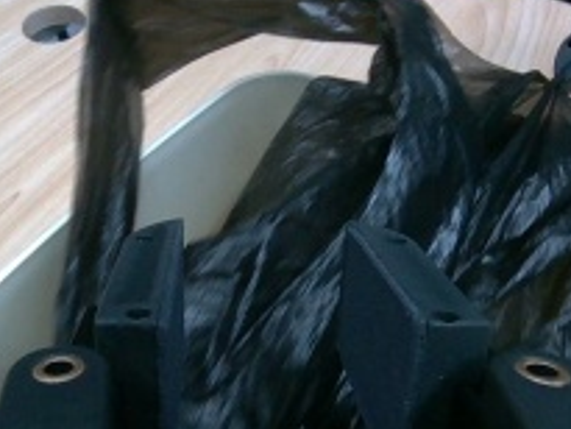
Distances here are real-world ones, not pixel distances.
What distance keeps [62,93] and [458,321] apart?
39.8 centimetres

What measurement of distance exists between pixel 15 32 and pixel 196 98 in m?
0.16

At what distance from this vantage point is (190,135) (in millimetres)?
214

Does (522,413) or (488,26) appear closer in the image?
(522,413)

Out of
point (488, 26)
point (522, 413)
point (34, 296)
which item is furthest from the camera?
point (488, 26)

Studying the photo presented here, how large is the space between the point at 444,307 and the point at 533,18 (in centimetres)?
48.6

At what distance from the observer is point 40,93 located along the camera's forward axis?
0.42 meters

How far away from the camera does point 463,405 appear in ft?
0.25

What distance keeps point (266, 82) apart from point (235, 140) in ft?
0.08

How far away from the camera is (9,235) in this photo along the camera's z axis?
1.114ft

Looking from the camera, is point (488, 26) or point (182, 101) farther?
point (488, 26)

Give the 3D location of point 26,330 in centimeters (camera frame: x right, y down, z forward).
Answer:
(-7.8, 3.4, 17.1)

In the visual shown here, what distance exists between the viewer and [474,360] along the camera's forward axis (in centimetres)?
7.7

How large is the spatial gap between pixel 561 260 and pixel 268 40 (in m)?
0.34

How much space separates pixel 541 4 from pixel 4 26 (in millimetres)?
425

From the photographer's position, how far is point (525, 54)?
0.47 meters

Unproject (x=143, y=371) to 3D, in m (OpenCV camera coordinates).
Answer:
(-0.018, 0.019, 0.072)

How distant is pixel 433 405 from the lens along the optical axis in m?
0.08

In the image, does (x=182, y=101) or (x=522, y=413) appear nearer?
(x=522, y=413)

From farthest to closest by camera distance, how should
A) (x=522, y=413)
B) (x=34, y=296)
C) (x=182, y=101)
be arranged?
(x=182, y=101), (x=34, y=296), (x=522, y=413)

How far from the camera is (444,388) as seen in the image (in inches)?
3.07

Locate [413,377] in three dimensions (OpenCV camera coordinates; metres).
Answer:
(0.016, 0.021, 0.078)

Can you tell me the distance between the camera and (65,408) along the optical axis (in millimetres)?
60
